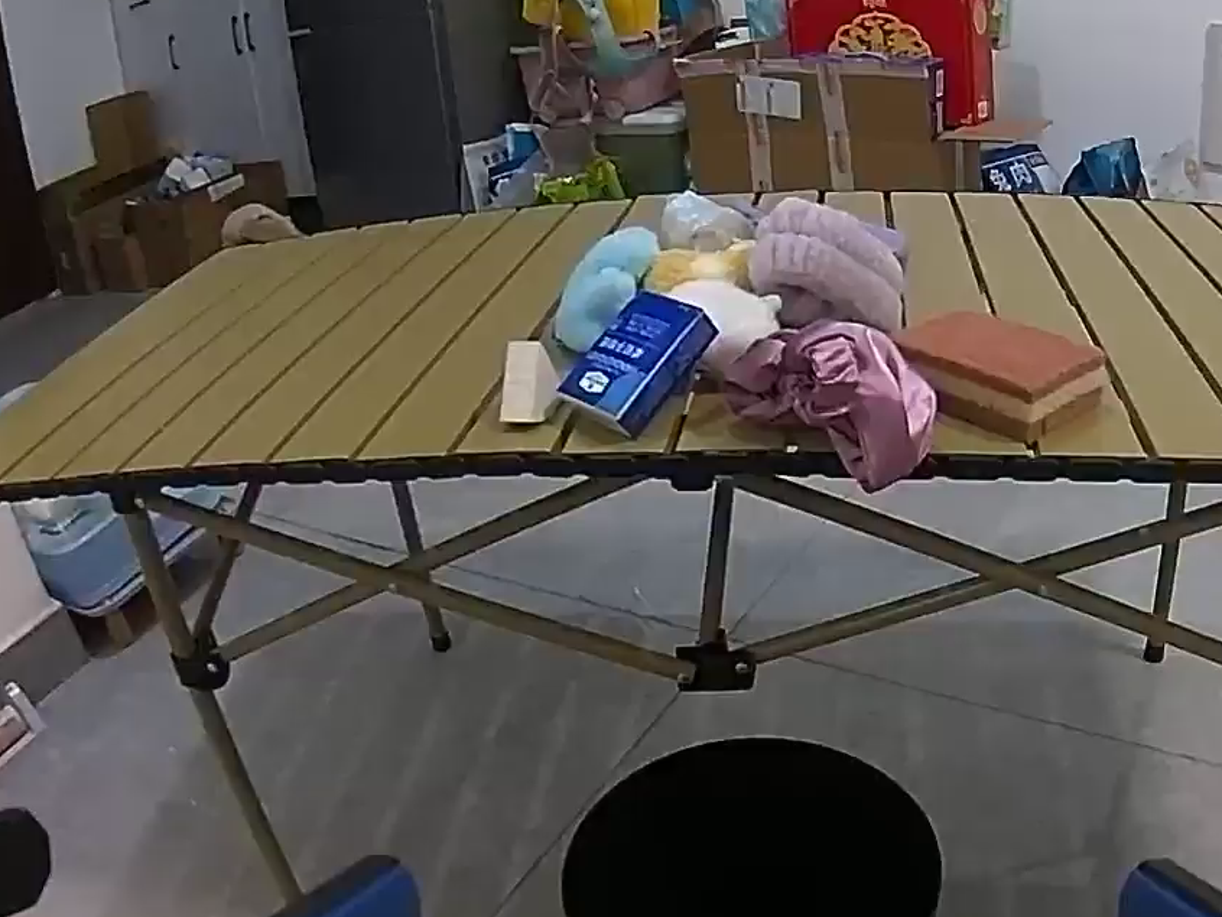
1. Say the pink satin cloth seen at [838, 377] is blown rightward. Does it drift toward the middle or the edge of the image?
the edge
2. If this photo were flipped top-to-bottom, on which side of centre would the pink satin cloth seen at [838, 377] be: right or left?
right
